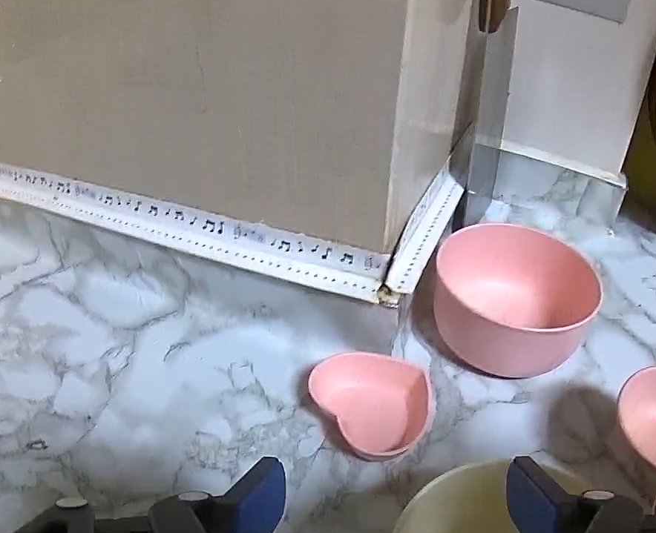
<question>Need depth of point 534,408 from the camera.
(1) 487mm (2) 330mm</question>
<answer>2</answer>
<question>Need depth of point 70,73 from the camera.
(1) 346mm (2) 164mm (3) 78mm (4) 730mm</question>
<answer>1</answer>
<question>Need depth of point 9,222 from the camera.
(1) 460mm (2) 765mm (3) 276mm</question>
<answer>1</answer>
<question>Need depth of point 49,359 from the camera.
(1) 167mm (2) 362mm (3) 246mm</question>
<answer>2</answer>
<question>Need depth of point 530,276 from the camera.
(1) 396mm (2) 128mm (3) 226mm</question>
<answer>1</answer>
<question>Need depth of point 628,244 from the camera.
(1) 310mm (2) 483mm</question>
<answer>2</answer>
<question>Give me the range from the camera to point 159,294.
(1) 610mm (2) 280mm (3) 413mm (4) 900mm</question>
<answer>3</answer>
